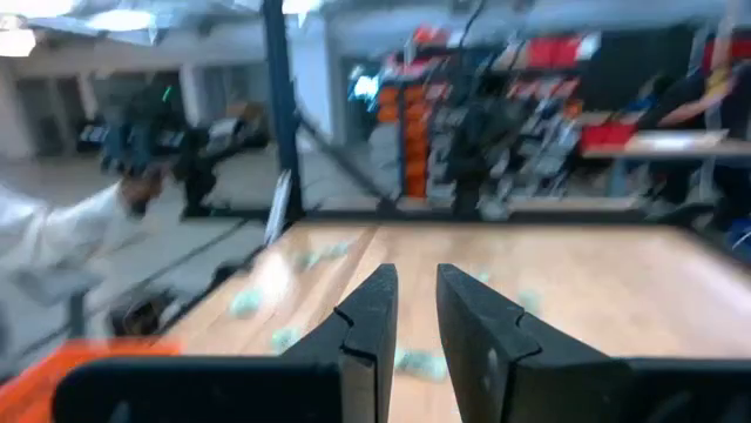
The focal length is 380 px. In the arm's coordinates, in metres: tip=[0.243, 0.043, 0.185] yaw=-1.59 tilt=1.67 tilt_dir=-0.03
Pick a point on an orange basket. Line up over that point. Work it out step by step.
Orange basket: at (27, 393)
Spot straight below the gripper: below the image
Gap right in the image ≈ -0.282 m
Gap up in the image ≈ 0.140 m
Image right, in the arm's axes = (cos(yaw), sin(yaw)) = (cos(-1.59), sin(-1.59)) = (-0.019, -1.000)
Image up, in the arm's axes = (-sin(yaw), cos(yaw)) = (1.000, -0.019)
Move = gap right × image right + gap up × image up = -0.282 × (-0.019, -1.000) + 0.140 × (1.000, -0.019) = (0.145, 0.279) m
Target = tip + move = (0.243, 0.043) + (0.145, 0.279) = (0.388, 0.322) m
Distance to move = √(0.145² + 0.279²) = 0.314 m
Lined up to begin with (within 0.02 m)? 0.314 ≥ 0.02, so no
